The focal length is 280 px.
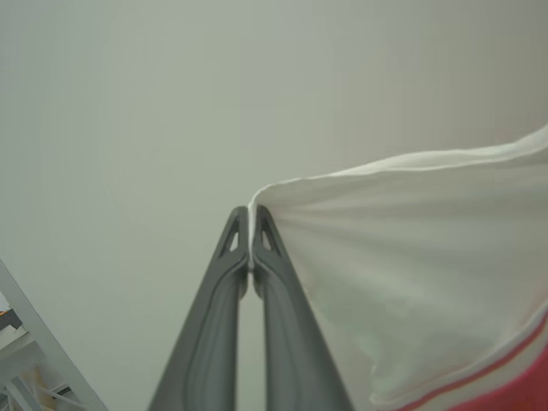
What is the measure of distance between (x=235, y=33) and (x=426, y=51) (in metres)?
0.254

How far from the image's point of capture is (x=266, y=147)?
37.2 cm

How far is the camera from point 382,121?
0.397m

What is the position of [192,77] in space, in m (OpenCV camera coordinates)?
(-0.102, -0.162, 0.334)

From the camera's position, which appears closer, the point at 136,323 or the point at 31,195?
the point at 31,195

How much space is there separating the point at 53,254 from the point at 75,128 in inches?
6.32

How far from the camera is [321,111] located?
377mm

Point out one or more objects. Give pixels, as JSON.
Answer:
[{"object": "garment", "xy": [433, 257]}]

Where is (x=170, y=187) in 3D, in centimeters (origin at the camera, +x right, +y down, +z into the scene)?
(-13.4, -2.4, 34.8)

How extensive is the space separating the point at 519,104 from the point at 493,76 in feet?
0.201

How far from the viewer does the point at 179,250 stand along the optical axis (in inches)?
14.29

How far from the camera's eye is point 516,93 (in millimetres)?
424

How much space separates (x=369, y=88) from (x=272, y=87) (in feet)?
0.426

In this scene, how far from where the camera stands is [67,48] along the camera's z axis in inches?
11.69

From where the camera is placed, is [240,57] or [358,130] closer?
[240,57]

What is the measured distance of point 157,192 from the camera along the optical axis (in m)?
0.344

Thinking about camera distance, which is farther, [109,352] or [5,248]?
[109,352]

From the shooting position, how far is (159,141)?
335 mm
